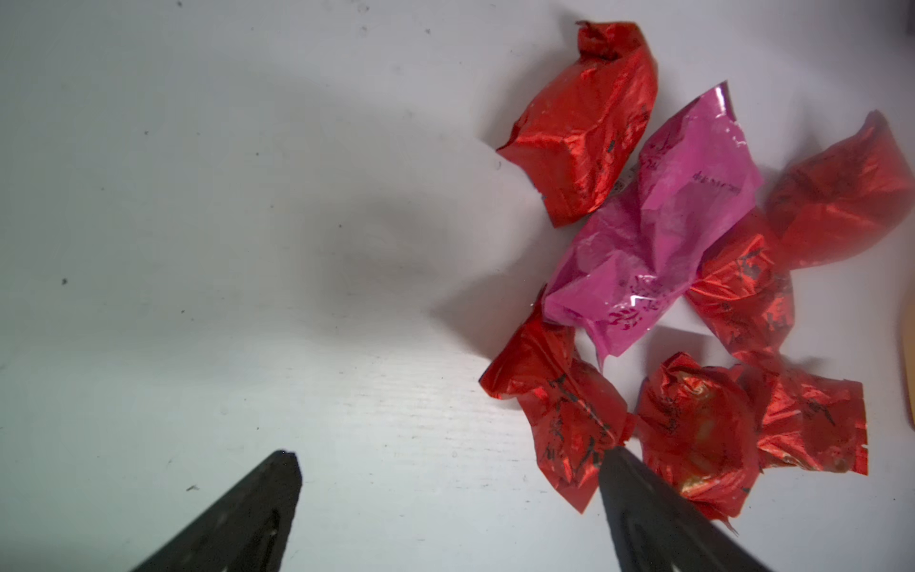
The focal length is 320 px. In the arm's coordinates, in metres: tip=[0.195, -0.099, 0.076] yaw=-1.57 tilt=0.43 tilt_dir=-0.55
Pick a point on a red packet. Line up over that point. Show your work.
Red packet: pixel (579, 127)
Where the gripper would land: (422, 375)
Offset right in the picture ~ 0.061 m
Offset up in the picture ~ 0.105 m
Picture right, in the arm's axes = (cos(yaw), sin(yaw)) = (cos(-1.57), sin(-1.57)) = (0.001, -1.000)
Picture up, in the arm's axes = (-sin(yaw), cos(yaw)) = (1.000, 0.001)
Move = offset right * picture right + offset up * picture up = 0.061 * (0.001, -1.000) + 0.105 * (1.000, 0.001) = (0.105, -0.061) m
Target = tip + move = (0.195, -0.099) + (0.105, -0.061) = (0.300, -0.160) m
Length of the move = sqrt(0.105**2 + (-0.061)**2) = 0.121 m
Lined up before the move (within 0.02 m)? 0.121 >= 0.02, so no
